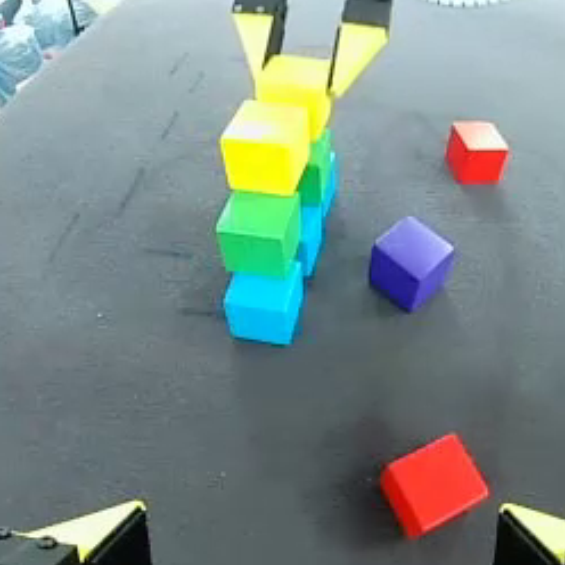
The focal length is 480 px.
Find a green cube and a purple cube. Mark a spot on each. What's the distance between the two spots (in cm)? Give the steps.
Green cube: pixel (256, 224), depth ≈ 19.9 cm
Purple cube: pixel (413, 258), depth ≈ 22.7 cm
Offset in the image plane ≈ 7.3 cm
Depth offset = 22.7 - 19.9 = 2.8 cm
Straight-line distance = sqrt(offset in the image plane^2 + depth offset^2) = sqrt(7.3^2 + 2.8^2) = 7.8 cm
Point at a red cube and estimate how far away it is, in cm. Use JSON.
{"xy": [431, 484], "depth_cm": 17.3}
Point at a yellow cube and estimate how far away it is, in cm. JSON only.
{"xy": [265, 137], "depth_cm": 18.3}
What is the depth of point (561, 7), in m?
0.511
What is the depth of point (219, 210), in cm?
28.4
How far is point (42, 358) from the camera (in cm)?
23.2
